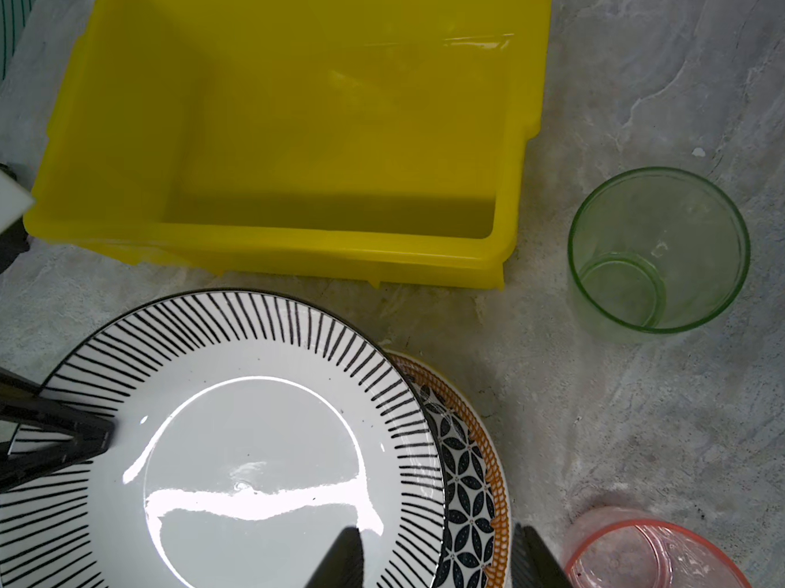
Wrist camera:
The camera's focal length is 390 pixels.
<question>How far past the fingertips, in the pointing direction, is the yellow plastic bin @ [306, 128]?
(a) 34 cm (b) 69 cm (c) 275 cm (d) 137 cm</question>
<answer>(a) 34 cm</answer>
<question>What is the depth value of the green cup @ [645, 260]?
(a) 28 cm (b) 11 cm (c) 43 cm (d) 18 cm</question>
<answer>(a) 28 cm</answer>
<question>Tell me the up/down offset of the yellow plastic bin @ [306, 128] relative to the end effector's line of sight in the wrist image.
(a) 8 cm up (b) 8 cm down</question>
<answer>(a) 8 cm up</answer>
<question>For the green cup @ [645, 260], what's the left/right correction for the gripper?
(a) 15 cm to the right (b) 15 cm to the left</question>
<answer>(a) 15 cm to the right</answer>
